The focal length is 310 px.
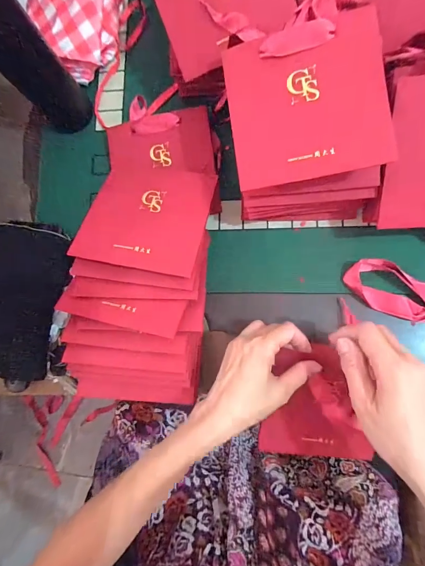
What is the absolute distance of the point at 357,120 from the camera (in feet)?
0.923

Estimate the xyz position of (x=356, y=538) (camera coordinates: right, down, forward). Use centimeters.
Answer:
(18.6, 33.0, 40.1)

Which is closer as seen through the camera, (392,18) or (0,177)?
(392,18)

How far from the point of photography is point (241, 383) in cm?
29.1

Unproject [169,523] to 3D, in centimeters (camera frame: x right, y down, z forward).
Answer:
(-5.4, 29.8, 38.5)

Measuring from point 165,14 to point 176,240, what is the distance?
0.251m

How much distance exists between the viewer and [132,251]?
0.342 meters

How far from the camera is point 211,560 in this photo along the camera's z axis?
1.109ft

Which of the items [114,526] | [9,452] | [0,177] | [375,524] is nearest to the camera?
[114,526]

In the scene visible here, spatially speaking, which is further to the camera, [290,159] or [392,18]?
[392,18]

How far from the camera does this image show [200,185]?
0.378 meters

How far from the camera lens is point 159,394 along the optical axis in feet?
1.223

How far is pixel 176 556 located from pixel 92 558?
10.4cm

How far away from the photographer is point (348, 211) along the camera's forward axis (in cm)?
38.0

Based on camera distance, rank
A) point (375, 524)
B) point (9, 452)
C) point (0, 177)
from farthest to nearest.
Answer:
point (9, 452) > point (0, 177) > point (375, 524)

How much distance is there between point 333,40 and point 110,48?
0.321 m

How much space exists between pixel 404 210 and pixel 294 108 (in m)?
0.166

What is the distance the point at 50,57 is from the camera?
14.46 inches

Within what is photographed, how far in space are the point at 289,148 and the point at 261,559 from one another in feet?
1.420

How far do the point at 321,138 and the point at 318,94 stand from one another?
0.041m

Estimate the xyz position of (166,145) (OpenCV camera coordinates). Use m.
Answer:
(-0.061, -0.183, 0.414)

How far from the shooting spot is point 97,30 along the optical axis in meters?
0.418

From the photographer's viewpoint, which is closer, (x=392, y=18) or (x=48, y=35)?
(x=392, y=18)
